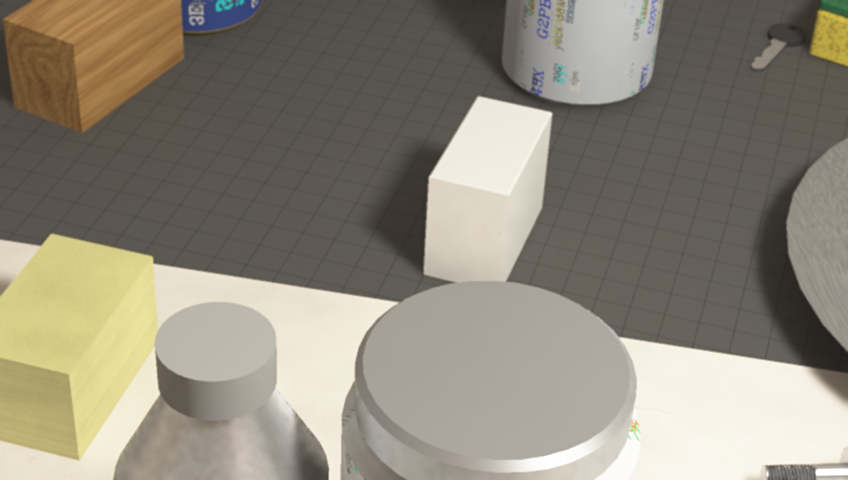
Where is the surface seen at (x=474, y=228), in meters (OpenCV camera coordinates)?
(0.020, -0.005, 0.648)

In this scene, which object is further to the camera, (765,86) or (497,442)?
(765,86)

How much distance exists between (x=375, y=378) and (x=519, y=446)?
0.134 feet

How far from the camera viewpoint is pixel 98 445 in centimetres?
58.5

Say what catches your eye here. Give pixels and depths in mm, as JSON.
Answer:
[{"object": "box", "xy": [486, 192], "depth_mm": 636}, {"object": "block", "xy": [72, 342], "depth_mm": 566}]

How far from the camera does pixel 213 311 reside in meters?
0.410

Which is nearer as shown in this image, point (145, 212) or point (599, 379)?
point (599, 379)

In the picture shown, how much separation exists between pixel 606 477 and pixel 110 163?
388 mm

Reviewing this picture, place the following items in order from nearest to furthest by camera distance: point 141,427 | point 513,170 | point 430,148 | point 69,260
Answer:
point 141,427 < point 69,260 < point 513,170 < point 430,148

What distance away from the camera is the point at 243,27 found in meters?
0.826

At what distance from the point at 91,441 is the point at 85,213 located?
140mm

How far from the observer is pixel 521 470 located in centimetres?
37.8

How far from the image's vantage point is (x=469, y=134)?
66.5cm

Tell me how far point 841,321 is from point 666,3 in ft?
0.944

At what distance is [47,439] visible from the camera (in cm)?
57.7

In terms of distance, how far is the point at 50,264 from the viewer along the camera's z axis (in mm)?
600

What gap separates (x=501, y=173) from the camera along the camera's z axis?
0.644 metres

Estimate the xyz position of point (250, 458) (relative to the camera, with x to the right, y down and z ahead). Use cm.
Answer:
(-4.3, 5.5, 40.5)
